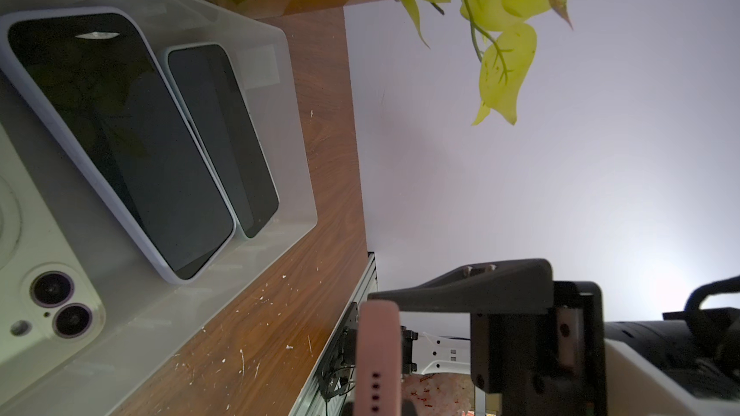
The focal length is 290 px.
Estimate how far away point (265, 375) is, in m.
0.329
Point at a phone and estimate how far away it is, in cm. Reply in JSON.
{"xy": [75, 57], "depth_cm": 15.2}
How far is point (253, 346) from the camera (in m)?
0.309
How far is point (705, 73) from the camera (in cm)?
50.9
